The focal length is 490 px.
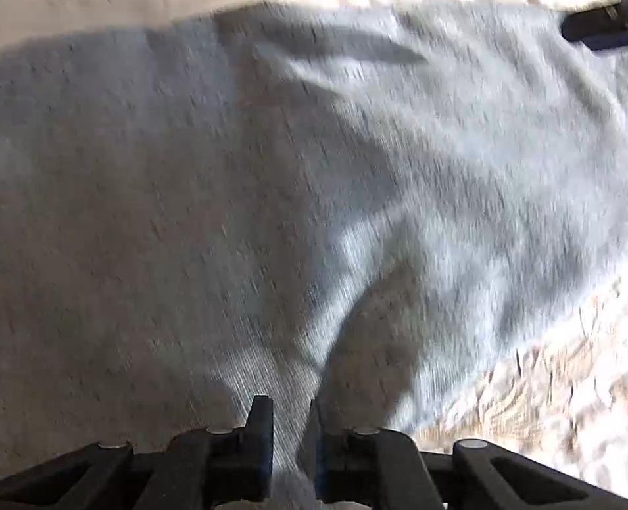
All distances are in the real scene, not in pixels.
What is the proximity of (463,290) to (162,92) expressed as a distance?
0.182 meters

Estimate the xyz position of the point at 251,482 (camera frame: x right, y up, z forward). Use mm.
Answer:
(-13, -48, 95)

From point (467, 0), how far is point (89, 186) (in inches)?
11.32

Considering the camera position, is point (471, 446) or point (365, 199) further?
point (365, 199)

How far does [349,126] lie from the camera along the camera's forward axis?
0.818 ft

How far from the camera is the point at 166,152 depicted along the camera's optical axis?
0.223m

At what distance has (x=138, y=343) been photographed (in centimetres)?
18.5

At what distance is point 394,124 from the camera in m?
0.254

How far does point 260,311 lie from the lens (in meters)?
0.201

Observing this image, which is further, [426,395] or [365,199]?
[365,199]

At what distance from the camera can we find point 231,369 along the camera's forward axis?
0.187m

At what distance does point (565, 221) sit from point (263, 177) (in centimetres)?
16.3

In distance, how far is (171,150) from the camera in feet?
0.736

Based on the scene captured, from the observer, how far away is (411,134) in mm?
253

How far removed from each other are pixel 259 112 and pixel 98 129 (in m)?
0.083

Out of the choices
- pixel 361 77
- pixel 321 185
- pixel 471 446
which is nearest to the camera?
pixel 471 446

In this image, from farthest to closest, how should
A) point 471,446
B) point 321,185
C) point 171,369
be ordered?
point 321,185
point 171,369
point 471,446

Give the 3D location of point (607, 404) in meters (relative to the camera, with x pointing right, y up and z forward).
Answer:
(0.149, -0.072, 0.206)

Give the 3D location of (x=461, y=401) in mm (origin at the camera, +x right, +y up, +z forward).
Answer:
(67, -64, 204)

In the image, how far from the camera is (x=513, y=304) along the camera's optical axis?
0.220m

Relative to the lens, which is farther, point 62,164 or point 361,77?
point 361,77

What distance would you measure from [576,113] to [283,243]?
0.219 metres

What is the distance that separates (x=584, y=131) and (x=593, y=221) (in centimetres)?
7.0
